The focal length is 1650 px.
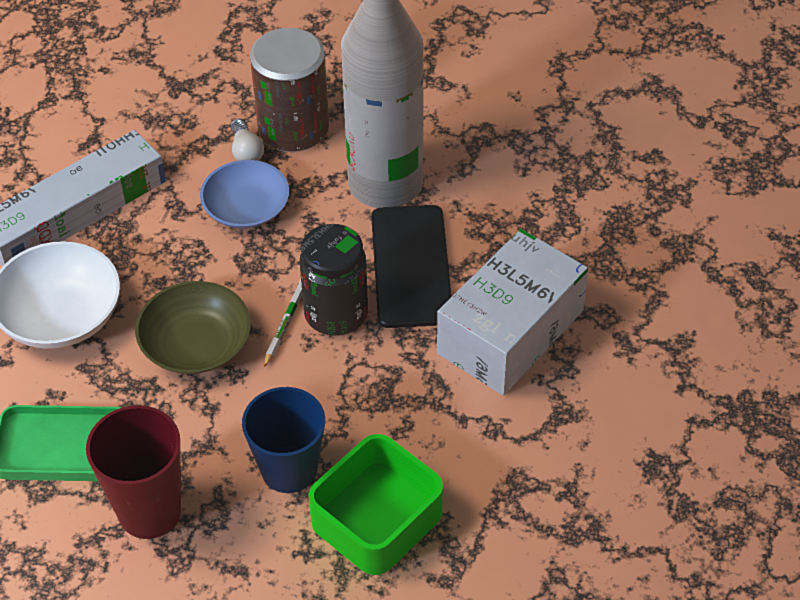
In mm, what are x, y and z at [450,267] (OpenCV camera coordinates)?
(49, -31, 1599)

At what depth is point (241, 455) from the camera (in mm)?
1467

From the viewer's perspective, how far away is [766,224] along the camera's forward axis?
1629 millimetres

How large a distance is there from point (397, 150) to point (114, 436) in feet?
1.321

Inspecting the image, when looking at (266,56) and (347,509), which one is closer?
(347,509)

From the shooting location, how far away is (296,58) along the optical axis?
63.87 inches

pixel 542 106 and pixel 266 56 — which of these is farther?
pixel 542 106

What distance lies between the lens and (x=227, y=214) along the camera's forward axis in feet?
5.374

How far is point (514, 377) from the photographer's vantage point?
4.927 ft

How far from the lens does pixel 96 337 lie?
1.550 metres

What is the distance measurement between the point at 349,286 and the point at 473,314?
0.115 meters

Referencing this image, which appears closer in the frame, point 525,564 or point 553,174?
point 525,564

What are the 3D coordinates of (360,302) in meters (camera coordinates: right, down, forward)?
(-0.036, 0.002, 1.522)

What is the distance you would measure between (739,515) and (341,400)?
36.7 cm

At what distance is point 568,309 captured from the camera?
152.7 centimetres

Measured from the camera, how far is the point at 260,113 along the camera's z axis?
166.8cm

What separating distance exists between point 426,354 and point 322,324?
10.0 centimetres
